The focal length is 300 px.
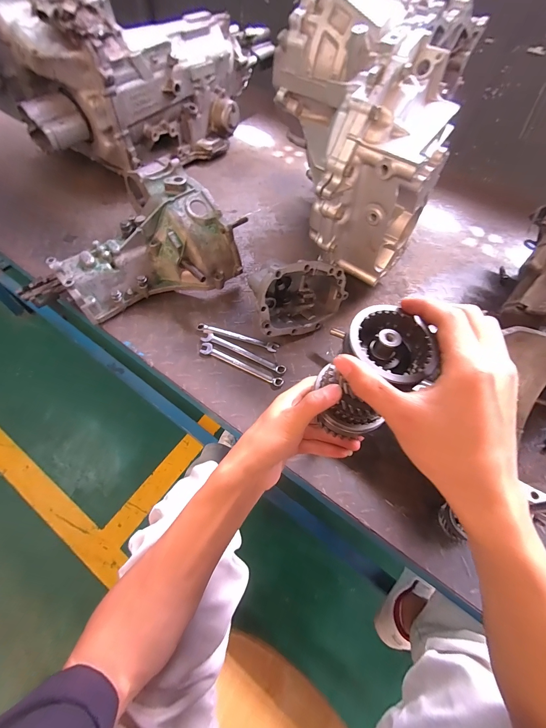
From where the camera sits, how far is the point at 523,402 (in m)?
0.513

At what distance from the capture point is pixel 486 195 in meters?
1.752

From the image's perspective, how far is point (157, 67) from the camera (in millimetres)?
664

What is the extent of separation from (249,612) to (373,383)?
3.154ft

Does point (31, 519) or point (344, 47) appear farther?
point (31, 519)

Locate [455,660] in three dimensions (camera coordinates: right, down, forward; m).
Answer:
(0.207, 0.337, 0.343)

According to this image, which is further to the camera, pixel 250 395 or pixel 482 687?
pixel 250 395

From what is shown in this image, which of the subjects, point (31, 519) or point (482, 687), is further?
point (31, 519)

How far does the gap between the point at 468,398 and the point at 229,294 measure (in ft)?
1.694

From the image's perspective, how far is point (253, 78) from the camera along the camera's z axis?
0.935 meters

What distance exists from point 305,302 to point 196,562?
47.4 centimetres

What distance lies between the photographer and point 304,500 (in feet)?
3.061

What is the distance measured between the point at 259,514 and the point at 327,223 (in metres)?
0.817

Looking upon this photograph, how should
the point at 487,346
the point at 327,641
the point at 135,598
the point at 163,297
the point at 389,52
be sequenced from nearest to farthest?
the point at 487,346, the point at 135,598, the point at 389,52, the point at 163,297, the point at 327,641

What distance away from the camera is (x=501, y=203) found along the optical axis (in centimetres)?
172.0

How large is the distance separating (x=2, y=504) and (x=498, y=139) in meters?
2.759

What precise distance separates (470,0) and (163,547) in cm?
86.0

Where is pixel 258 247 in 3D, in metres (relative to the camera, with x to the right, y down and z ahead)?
(-0.035, -0.273, 0.706)

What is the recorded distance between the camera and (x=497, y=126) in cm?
156.4

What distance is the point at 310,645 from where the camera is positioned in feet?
2.712

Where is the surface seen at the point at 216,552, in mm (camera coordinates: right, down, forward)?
(-57, 192, 308)

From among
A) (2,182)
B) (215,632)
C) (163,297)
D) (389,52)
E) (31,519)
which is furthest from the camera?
(31,519)

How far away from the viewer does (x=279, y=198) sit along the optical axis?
0.808m
